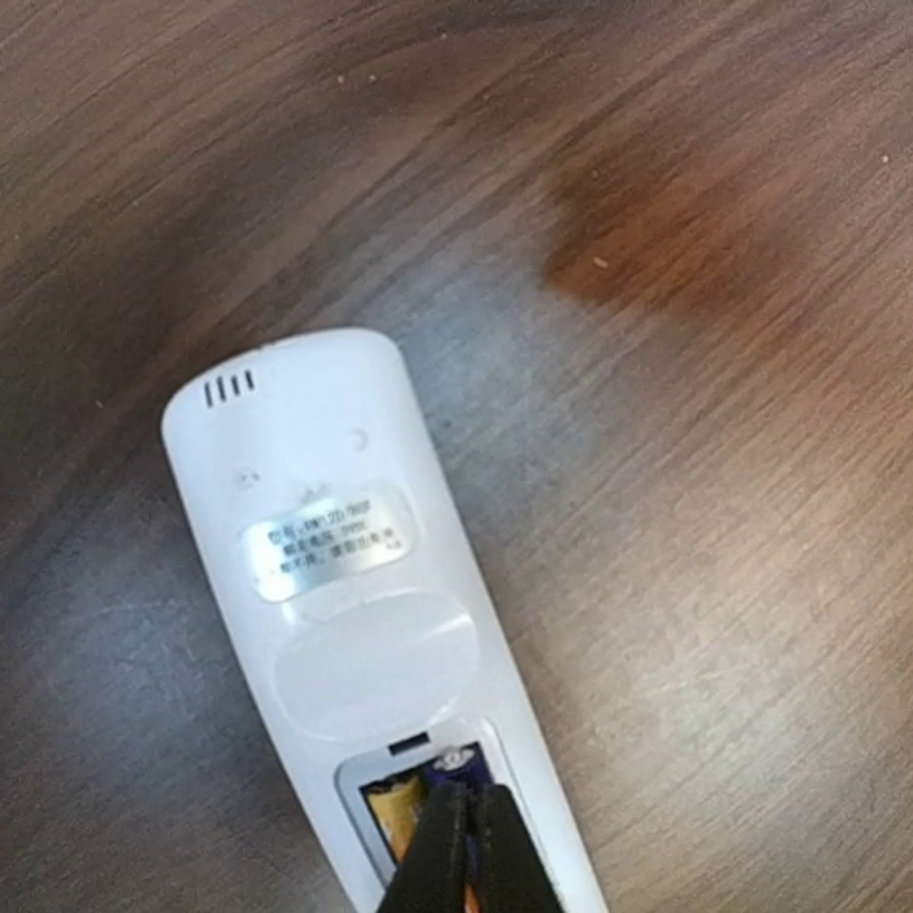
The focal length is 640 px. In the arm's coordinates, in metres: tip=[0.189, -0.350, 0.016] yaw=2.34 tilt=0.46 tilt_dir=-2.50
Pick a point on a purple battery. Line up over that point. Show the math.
Purple battery: at (461, 764)
Spot straight below the gripper: (468, 772)
Offset right in the picture ≈ -0.002 m
Offset up in the picture ≈ 0.011 m
Picture right, in the arm's axes = (cos(yaw), sin(yaw)) = (cos(2.34), sin(2.34)) = (-0.696, 0.718)
Picture up, in the arm's axes = (-sin(yaw), cos(yaw)) = (-0.718, -0.696)
Move = offset right × picture right + offset up × picture up = -0.002 × (-0.696, 0.718) + 0.011 × (-0.718, -0.696) = (-0.007, -0.009) m
Goal = tip + move = (0.189, -0.350) + (-0.007, -0.009) = (0.182, -0.359) m
Length of the move = √((-0.007)² + (-0.009)²) = 0.011 m
Already lined up (within 0.02 m)? 0.011 < 0.02, so yes
